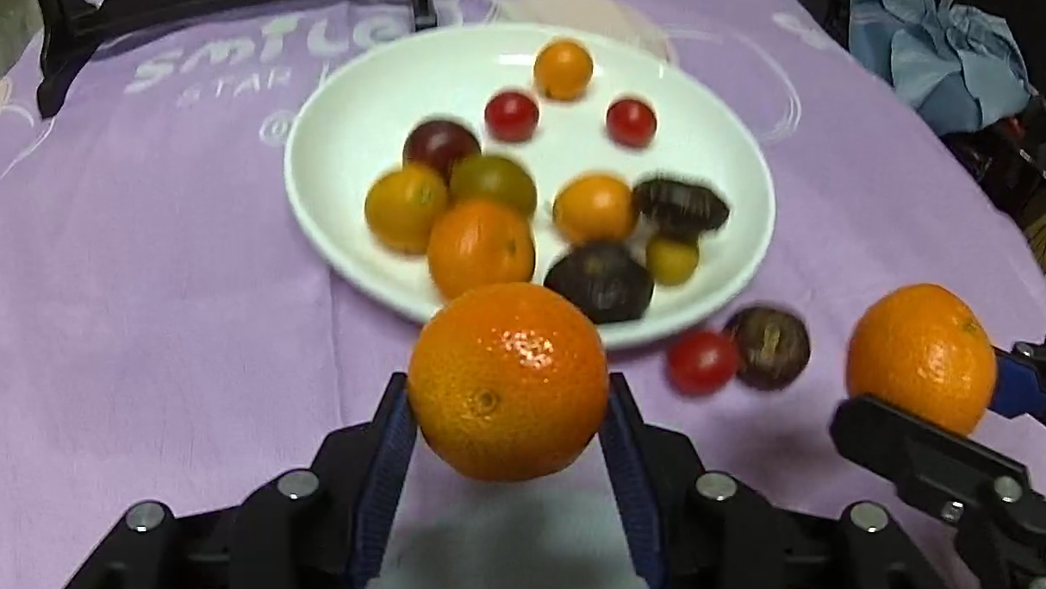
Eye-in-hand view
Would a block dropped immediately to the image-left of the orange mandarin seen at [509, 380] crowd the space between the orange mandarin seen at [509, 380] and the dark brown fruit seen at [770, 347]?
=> no
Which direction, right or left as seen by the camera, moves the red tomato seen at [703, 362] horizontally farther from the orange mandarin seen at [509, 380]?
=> right
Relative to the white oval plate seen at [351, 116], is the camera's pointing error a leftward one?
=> no
